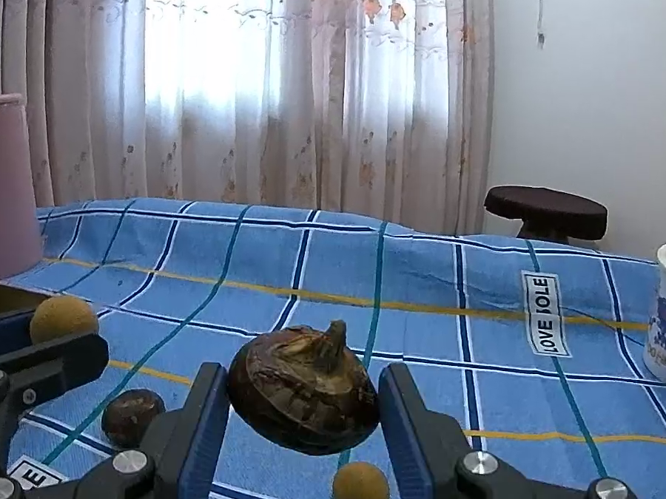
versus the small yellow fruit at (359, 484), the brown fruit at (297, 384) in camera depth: closer
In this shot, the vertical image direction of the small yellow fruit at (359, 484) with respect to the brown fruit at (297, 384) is down.
